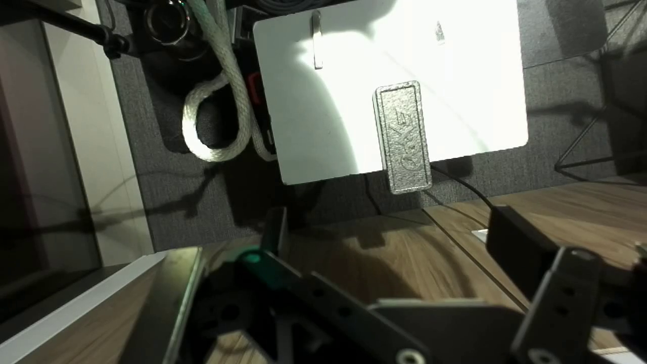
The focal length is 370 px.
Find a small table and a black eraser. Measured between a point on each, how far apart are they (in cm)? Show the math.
Small table: pixel (313, 121), depth ≈ 45.0 cm
Black eraser: pixel (404, 139), depth ≈ 44.1 cm
Gap in the image plane ≈ 11.1 cm
Depth gap = 45.0 - 44.1 = 0.9 cm
Straight-line distance = √(gap in the image plane² + depth gap²) = √(11.1² + 0.9²) = 11.1 cm
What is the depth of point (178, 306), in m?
0.089
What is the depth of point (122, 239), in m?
1.405
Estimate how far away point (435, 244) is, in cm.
95.3
